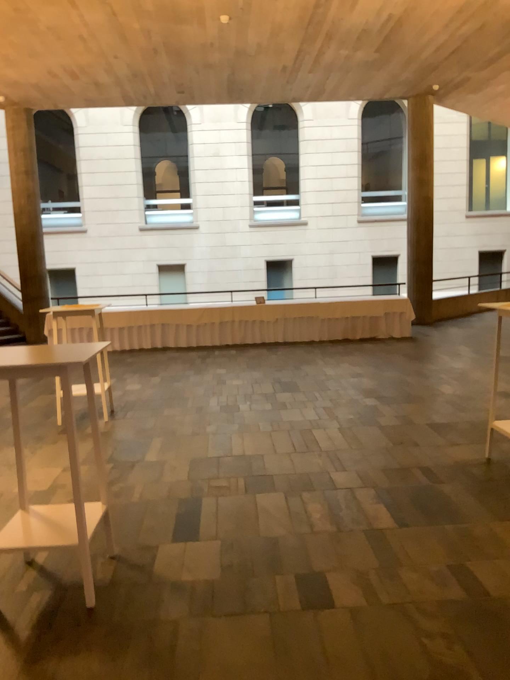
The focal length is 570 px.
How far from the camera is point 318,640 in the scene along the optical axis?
2348 millimetres

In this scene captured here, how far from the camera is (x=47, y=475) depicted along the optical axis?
13.9ft

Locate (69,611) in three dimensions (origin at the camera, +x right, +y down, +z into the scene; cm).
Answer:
(-86, 129, 263)

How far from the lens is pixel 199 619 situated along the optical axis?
2521 millimetres

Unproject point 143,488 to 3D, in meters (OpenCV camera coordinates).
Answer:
(-0.78, 1.10, 4.00)

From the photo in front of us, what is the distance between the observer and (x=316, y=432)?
16.3 ft

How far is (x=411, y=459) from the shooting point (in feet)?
13.9

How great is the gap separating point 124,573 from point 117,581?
7cm

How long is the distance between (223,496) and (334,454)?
1.07 m

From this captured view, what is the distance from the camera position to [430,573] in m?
2.77

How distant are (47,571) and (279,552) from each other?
1199mm

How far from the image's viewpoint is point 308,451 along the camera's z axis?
179 inches

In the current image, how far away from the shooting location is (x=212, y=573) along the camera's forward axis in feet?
9.45

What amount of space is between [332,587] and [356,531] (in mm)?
578

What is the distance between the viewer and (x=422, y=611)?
8.19 feet

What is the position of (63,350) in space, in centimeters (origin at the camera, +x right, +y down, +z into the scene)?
(-91, 9, 273)
